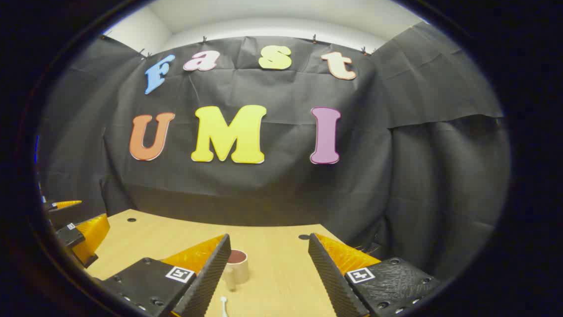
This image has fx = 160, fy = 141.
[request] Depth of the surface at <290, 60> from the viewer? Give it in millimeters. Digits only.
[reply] 804
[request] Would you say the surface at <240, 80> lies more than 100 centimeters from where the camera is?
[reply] no
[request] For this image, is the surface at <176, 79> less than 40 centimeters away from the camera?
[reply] no
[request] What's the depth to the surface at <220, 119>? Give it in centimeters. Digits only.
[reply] 71.4
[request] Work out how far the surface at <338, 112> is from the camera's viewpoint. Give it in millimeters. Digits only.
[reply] 753
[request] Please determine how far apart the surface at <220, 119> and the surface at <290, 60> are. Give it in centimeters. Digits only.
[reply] 59.8
